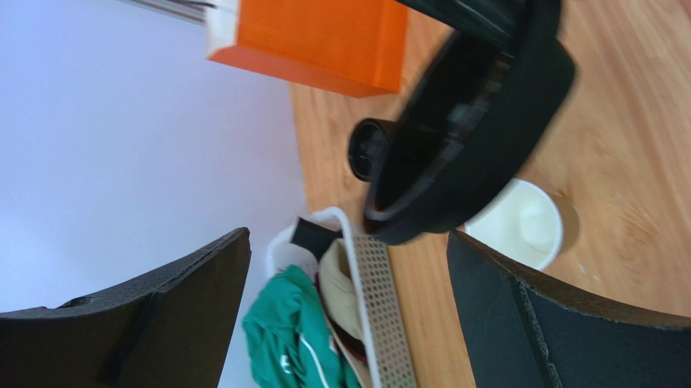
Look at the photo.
Input: Need the left-right offset of the paper cup located at x=516, y=225 wrt the fingertips. Report lengths in inches. Reply in plain English.
Output: The side-to-side move that centers the gripper on the paper cup located at x=516, y=225 is 7.5 inches to the right.
Input: What is the distance between the camera and the paper cup located at x=516, y=225 in inches? Reply in plain English.
Output: The scene depth at the paper cup located at x=516, y=225 is 15.8 inches.
Input: How far forward of the tool tip is the white basket located at x=385, y=340, along the tool axis in inches? Reply in plain English.
Output: Along the tool axis, the white basket located at x=385, y=340 sits beyond the tool tip by 3.0 inches.
Input: In the left-right direction, how far is the white basket located at x=385, y=340 from the fingers in inches? Reply in plain English.
Output: The sideways correction needed to align the end effector with the white basket located at x=385, y=340 is 1.9 inches to the right.
